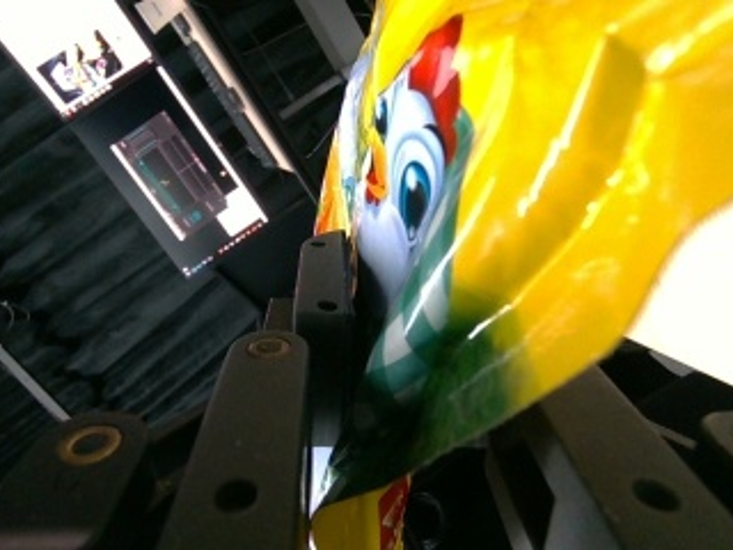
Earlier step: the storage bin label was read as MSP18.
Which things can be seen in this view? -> The view shows a shiny yellow package with a cartoon bird, dark gripper parts, and monitors in the background.
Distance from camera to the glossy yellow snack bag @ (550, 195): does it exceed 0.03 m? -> Yep.
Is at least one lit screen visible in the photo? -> Yes, lit screens are visible in the background.
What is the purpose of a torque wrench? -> A torque wrench is used to tighten a fastener to a specified torque.
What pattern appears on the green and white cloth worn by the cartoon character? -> A checked pattern.
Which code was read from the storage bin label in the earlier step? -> MSP18
